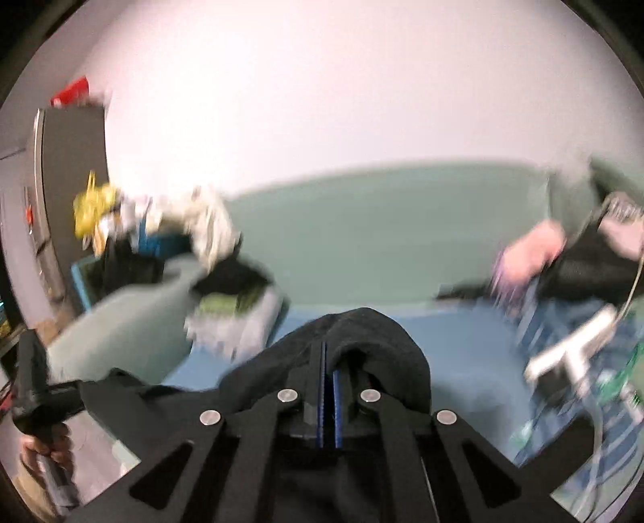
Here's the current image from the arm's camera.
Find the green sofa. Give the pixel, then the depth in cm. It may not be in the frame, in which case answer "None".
(382, 225), 66.9 cm
